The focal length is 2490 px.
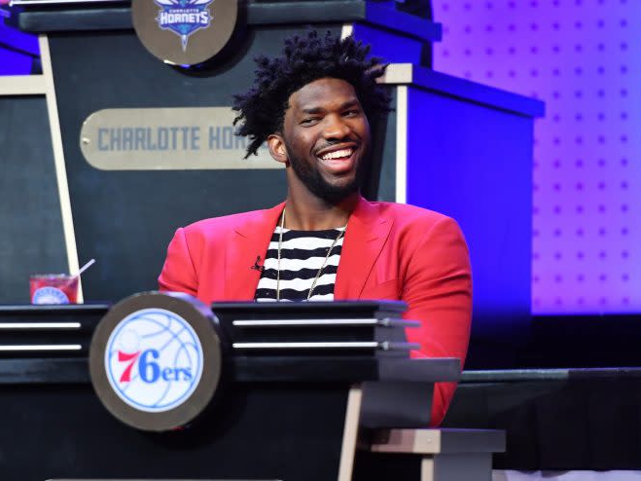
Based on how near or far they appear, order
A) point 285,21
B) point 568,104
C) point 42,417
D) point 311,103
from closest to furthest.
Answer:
point 42,417 < point 311,103 < point 285,21 < point 568,104

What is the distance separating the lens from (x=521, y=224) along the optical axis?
6427mm

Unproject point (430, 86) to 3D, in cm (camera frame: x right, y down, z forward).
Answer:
(25, -35, 564)

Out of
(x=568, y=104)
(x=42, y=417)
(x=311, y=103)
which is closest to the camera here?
(x=42, y=417)

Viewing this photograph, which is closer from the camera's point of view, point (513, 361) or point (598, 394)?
point (598, 394)

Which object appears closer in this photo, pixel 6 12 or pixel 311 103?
pixel 311 103

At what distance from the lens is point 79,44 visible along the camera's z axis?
19.4 ft

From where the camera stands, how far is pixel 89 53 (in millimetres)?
5912

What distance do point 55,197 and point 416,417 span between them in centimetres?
281

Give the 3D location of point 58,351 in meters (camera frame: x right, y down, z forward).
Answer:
(-0.33, 0.14, 3.15)

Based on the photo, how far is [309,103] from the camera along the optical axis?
477cm

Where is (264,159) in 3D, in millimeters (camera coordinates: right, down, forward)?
(-131, -189, 5773)

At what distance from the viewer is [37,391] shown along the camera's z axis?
10.5ft

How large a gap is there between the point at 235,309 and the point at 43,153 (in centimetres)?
315

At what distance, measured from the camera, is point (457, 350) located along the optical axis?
13.7 feet

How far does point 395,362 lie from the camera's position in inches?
121

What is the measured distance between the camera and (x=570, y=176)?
7.59 meters

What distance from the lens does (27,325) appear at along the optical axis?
3177 mm

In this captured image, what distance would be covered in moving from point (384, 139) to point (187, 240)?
82 centimetres

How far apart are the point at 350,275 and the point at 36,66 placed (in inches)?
80.2

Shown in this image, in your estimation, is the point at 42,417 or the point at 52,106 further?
the point at 52,106

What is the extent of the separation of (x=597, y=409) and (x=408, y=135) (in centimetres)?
92

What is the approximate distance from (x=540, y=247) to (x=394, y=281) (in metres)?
3.15
